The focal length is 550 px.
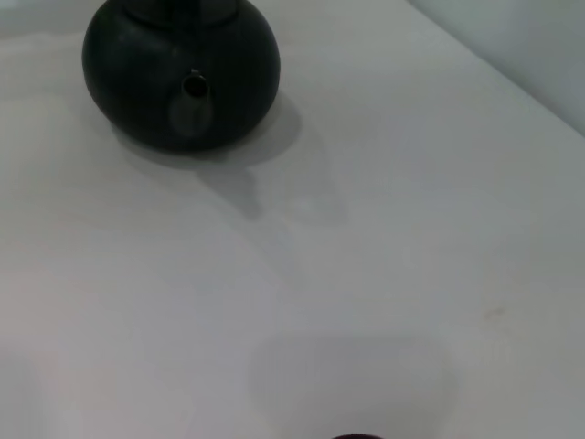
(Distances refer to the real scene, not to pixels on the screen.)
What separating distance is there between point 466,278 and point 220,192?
164 millimetres

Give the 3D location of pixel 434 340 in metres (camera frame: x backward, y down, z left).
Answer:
(-0.296, 0.064, -0.072)

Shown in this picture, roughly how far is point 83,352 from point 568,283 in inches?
10.81

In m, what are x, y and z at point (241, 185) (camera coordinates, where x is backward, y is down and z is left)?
(-0.372, -0.024, 0.038)

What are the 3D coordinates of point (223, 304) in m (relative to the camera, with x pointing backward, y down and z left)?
(-0.301, 0.045, 0.041)

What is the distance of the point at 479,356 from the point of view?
0.292 metres

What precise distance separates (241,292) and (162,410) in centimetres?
7.7

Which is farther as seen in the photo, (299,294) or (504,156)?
(504,156)

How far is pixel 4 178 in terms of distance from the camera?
1.168 feet

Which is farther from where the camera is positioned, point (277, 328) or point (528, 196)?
point (528, 196)

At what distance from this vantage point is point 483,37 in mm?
515

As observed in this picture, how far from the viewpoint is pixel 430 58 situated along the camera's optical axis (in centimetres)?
52.1

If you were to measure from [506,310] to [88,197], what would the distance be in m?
0.261

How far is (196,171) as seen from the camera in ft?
1.240

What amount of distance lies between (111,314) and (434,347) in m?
0.170

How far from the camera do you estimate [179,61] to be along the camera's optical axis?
32.9 centimetres

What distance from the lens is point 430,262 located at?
33.6cm

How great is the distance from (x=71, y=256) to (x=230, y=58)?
0.494ft

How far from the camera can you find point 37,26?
19.67 inches

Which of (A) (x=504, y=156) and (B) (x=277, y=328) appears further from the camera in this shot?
(A) (x=504, y=156)

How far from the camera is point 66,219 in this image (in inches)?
13.22
